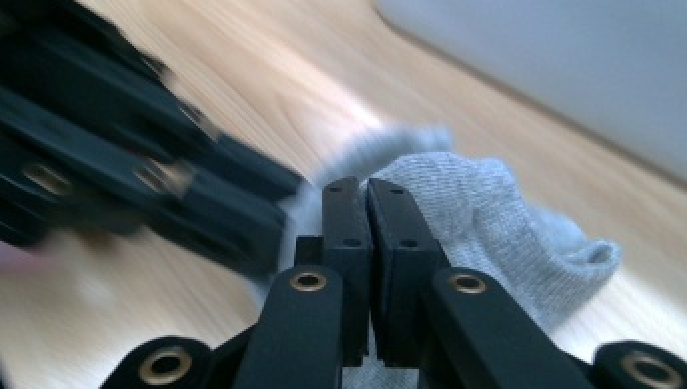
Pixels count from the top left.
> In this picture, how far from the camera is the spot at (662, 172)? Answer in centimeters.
16.1 centimeters.
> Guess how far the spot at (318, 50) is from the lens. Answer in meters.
0.206 meters.
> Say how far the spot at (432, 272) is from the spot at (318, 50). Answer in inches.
6.2 inches.
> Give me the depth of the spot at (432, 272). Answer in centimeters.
7.5 centimeters.
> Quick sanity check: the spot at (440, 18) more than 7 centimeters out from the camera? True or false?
True.
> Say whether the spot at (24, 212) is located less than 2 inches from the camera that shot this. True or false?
False.
